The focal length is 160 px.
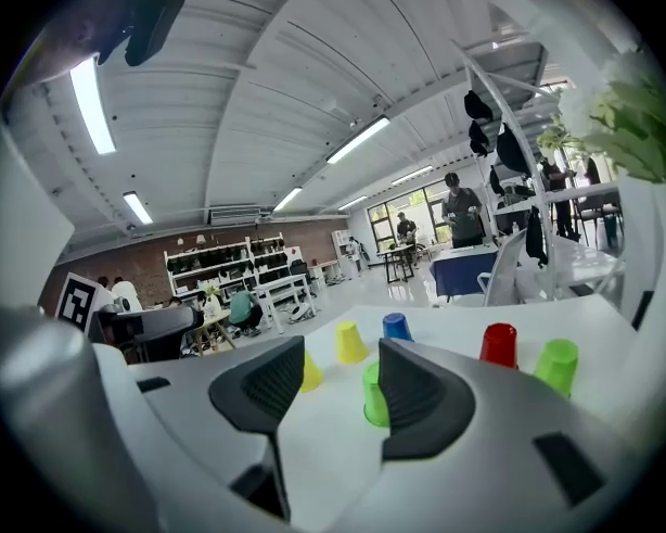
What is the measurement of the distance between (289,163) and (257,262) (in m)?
2.63

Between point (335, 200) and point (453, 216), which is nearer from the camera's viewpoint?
point (453, 216)

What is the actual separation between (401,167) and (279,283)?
3.95 m

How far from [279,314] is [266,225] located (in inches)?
107.51

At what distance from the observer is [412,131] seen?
237.1cm

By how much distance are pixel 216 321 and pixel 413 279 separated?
356.0 cm

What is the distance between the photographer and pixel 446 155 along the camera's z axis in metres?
3.34

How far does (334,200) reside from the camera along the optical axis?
493.1 centimetres

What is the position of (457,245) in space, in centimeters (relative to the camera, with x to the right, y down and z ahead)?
(174.3, -27.7, 193.8)

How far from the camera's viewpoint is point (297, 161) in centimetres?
278.6

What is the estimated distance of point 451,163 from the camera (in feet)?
12.25

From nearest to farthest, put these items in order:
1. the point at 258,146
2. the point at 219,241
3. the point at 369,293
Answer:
the point at 258,146 < the point at 369,293 < the point at 219,241

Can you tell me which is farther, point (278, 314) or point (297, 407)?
point (278, 314)

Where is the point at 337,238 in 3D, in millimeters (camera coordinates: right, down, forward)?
(153, -891, 5100)

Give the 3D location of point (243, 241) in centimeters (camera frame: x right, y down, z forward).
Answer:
(-255.7, -69.2, 434.5)

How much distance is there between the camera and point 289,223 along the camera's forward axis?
16.652 ft

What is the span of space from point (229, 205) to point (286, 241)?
1.93 meters

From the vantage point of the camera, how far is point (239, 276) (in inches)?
151.66

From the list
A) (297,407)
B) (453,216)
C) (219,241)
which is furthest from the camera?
(219,241)

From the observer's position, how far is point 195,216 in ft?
11.32

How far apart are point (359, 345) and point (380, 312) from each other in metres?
0.24

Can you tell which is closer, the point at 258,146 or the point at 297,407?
the point at 297,407

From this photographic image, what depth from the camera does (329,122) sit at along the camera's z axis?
6.322ft
